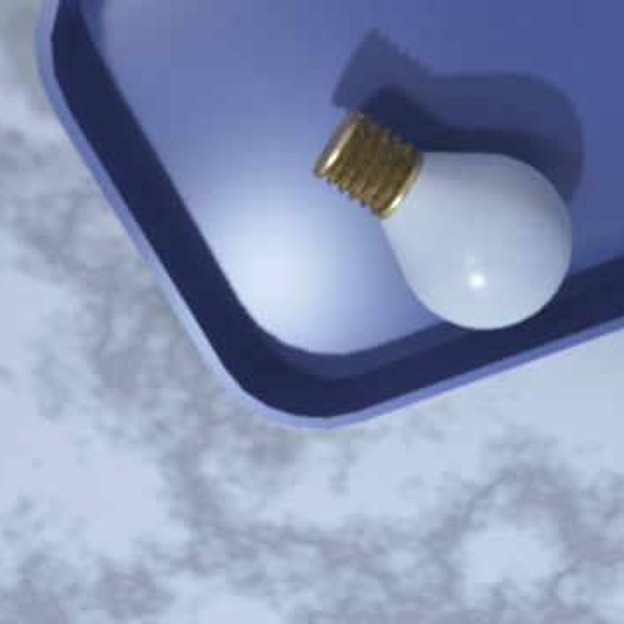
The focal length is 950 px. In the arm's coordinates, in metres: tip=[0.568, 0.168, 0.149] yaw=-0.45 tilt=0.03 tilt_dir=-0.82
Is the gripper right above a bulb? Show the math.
Bulb: at (456, 222)
Where the gripper would land: (357, 251)
Gap right in the image ≈ 0.015 m
Gap up in the image ≈ 0.015 m
Image right, in the arm's axes = (cos(yaw), sin(yaw)) = (cos(-0.45), sin(-0.45)) = (0.900, -0.435)
Image up, in the arm's axes = (-sin(yaw), cos(yaw)) = (0.435, 0.900)
Move = gap right · image right + gap up · image up = 0.015 · (0.900, -0.435) + 0.015 · (0.435, 0.900) = (0.020, 0.007) m
New position = tip + move = (0.568, 0.168) + (0.020, 0.007) = (0.588, 0.175) m
Length of the move = √(0.020² + 0.007²) = 0.021 m
Lined up (within 0.02 m)? 0.021 ≥ 0.02, so no
